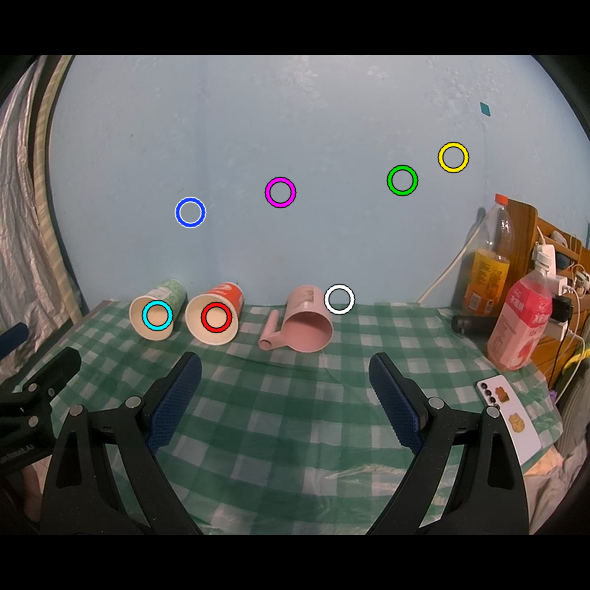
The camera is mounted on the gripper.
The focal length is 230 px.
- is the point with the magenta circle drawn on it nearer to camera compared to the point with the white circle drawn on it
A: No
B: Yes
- B
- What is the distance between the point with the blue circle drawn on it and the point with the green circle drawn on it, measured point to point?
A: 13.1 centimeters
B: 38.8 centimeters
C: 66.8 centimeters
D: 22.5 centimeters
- B
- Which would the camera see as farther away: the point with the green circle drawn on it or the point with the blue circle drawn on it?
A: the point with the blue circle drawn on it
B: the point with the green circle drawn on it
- A
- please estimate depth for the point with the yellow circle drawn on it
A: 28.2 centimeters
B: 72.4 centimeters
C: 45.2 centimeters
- A
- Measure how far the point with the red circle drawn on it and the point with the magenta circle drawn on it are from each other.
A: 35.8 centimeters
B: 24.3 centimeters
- B
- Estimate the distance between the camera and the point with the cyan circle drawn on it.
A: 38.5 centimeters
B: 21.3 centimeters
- A
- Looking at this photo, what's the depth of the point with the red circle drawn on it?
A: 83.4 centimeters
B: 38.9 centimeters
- B
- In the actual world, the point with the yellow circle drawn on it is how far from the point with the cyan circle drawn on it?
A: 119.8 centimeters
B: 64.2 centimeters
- B
